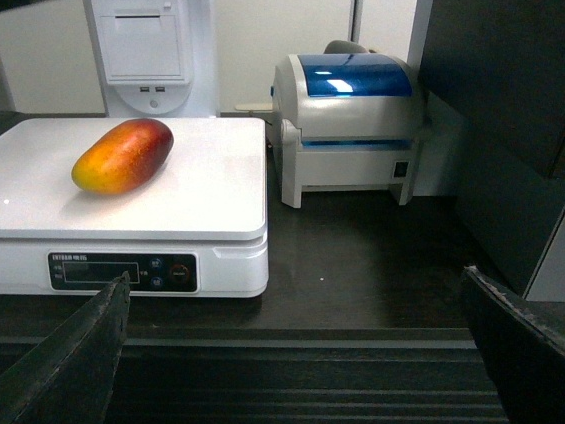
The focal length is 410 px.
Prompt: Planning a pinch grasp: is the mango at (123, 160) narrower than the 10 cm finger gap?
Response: Yes

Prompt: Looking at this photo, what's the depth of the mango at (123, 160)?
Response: 37.1 cm

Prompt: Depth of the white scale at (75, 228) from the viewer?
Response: 34.8 cm

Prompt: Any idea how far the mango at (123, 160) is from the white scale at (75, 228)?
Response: 7.3 cm

